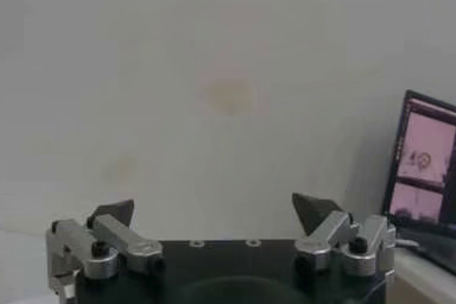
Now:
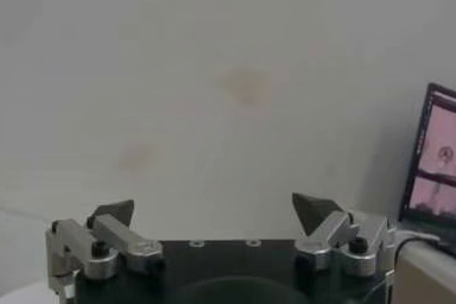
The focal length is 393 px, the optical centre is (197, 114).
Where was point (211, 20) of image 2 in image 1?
[191, 31]
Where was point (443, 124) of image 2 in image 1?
[421, 130]
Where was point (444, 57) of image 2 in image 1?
[421, 64]
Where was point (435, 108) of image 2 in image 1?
[412, 115]
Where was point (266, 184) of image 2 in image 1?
[249, 193]
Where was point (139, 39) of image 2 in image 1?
[119, 51]
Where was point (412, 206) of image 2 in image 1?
[392, 211]
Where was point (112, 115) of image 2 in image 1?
[92, 128]
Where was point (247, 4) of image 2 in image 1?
[226, 14]
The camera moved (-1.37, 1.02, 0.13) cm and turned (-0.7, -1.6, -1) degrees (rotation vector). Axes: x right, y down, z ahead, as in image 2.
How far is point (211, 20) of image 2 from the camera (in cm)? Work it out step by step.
Same point in image 1: (191, 31)
Lens distortion: small
Corrected for the turn = (191, 31) rotated by (0.7, 1.6, 1) degrees = (203, 26)
Disparity in x = 203 - 211 = -8 px, too small to triangulate
Depth by eye ≈ 68.5 cm
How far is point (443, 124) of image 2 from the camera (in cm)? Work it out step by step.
Same point in image 1: (421, 130)
Lens distortion: small
Corrected for the turn = (421, 130) rotated by (0.7, 1.6, 1) degrees = (435, 129)
Disparity in x = 435 - 443 = -8 px, too small to triangulate
Depth by eye ≈ 69.6 cm
